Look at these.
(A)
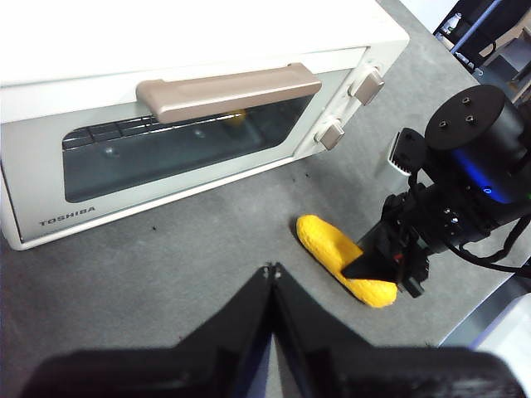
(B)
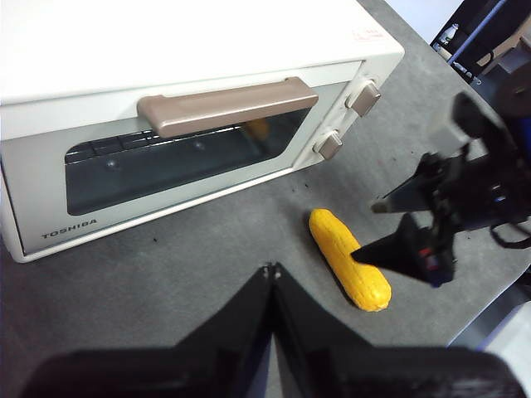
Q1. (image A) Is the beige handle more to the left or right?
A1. left

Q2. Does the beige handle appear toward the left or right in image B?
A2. left

